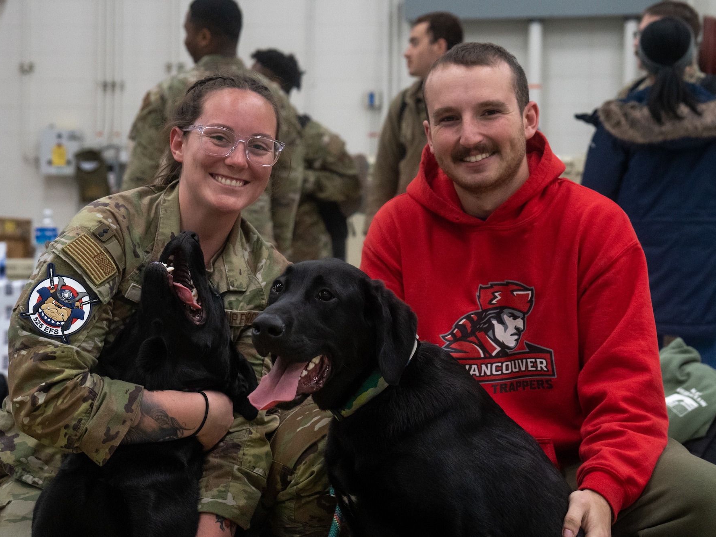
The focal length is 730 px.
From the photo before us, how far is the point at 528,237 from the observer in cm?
184

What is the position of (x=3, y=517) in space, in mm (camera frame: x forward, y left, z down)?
(1688, 825, 579)

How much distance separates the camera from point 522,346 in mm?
1809

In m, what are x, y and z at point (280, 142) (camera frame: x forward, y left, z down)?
(1.97, 0.21, -0.34)

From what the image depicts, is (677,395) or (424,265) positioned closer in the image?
(424,265)

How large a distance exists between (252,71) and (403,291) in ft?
4.31

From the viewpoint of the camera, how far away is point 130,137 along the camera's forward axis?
11.6 ft

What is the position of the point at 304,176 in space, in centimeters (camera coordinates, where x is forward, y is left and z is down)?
(400, 29, -51)

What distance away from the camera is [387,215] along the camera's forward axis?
203 centimetres

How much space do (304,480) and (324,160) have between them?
2.42 metres

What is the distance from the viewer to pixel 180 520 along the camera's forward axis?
1.62 m

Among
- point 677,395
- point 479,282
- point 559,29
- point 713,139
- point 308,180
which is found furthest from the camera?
point 559,29

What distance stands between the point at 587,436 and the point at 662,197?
1.98 metres

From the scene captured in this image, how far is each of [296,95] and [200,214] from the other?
21.5 ft

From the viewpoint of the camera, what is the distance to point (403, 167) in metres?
3.98

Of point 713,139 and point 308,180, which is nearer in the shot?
point 713,139

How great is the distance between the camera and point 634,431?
1.60 meters

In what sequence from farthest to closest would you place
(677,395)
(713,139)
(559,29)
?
(559,29) > (713,139) > (677,395)

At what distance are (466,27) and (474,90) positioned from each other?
21.5 ft

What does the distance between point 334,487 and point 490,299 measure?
608 millimetres

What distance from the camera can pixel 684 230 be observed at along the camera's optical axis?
3.29 meters

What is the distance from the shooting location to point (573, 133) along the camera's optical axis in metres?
8.01

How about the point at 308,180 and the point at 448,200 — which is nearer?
the point at 448,200
